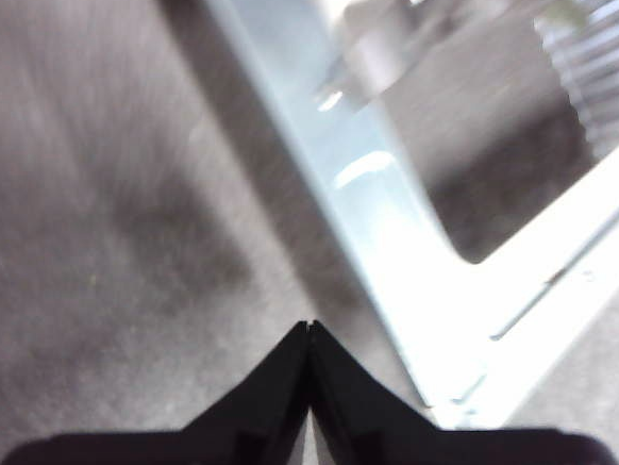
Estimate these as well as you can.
I want to know how far the spot at pixel (605, 61) is from the camera. -> Approx. 11.1 inches.
Could you tell me how far apart the spot at pixel (33, 96) and the spot at pixel (317, 154) really are? -> Approx. 3.2 inches.
I'd like to know which is nearer the camera: the spot at pixel (534, 101) or the spot at pixel (33, 96). -> The spot at pixel (33, 96).
Camera distance of the spot at pixel (198, 135)? -> Approx. 6.2 inches.
How far from the camera would you say the spot at pixel (317, 154) is? -> Approx. 4.8 inches.
Quick check: how far is the spot at pixel (198, 135) from the spot at pixel (471, 241)? -> Approx. 5.0 inches.
Checking: how far is the spot at pixel (471, 241) from my camera right now? -> Approx. 8.4 inches.
What's the spatial distance between the spot at pixel (265, 1) and the spot at pixel (534, 101)? -> Approx. 6.8 inches.
